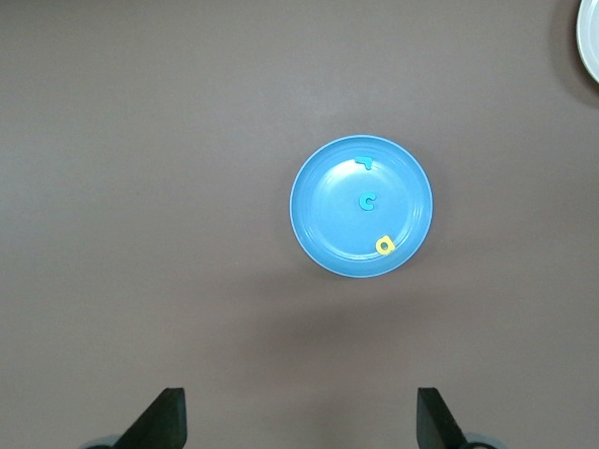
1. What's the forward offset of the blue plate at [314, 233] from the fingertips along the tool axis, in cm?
40.7 cm
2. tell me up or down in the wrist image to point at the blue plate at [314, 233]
up
